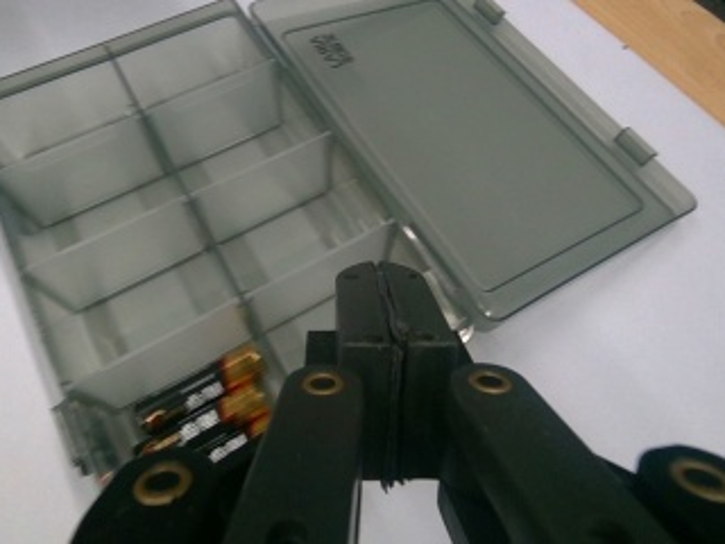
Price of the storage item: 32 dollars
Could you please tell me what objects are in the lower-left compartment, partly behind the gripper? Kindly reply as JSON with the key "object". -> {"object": "black and copper-coloured batteries"}
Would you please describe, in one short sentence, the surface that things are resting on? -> They are resting on a plain white surface, with a strip of wood-coloured surface visible at the upper right.
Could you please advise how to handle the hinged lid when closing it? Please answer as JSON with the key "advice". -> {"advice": "Swing the lid over gently on its hinge, make sure nothing sticks up in the way, and press lightly so that the plastic does not crack."}
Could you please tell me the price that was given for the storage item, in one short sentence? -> The price given for the storage item is 32 dollars.
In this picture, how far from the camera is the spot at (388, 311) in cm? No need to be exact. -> 9 centimetres
